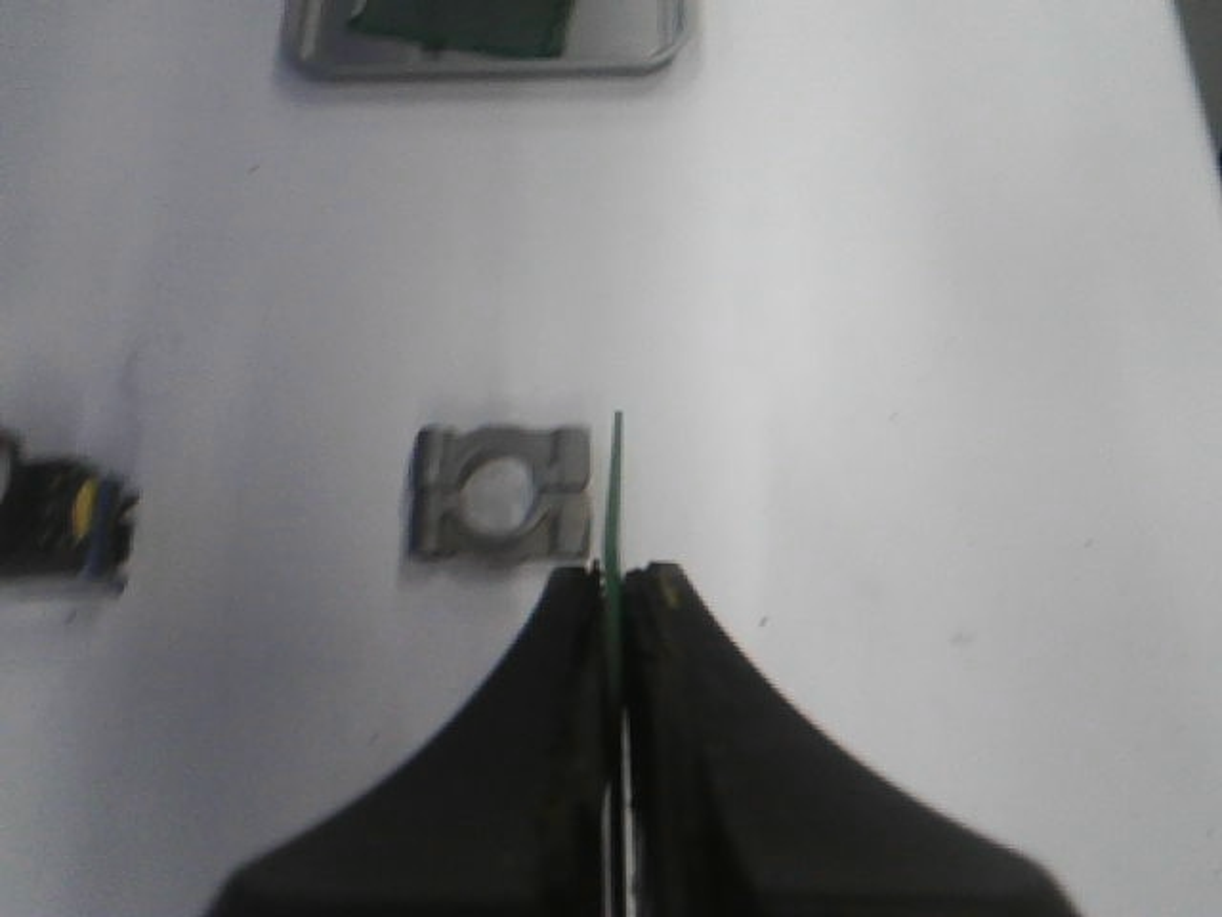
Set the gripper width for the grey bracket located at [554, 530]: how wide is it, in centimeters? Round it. 5
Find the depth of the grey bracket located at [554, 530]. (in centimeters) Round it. 27
